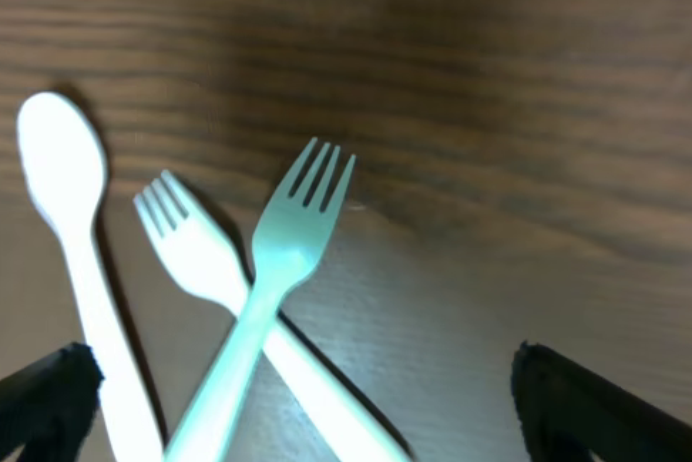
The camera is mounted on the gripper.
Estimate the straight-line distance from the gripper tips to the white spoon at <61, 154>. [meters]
around 0.147 meters
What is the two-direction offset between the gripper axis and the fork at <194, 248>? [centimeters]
left by 4.2 centimeters and down by 2.3 centimeters
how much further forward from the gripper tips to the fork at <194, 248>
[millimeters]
around 87 millimeters
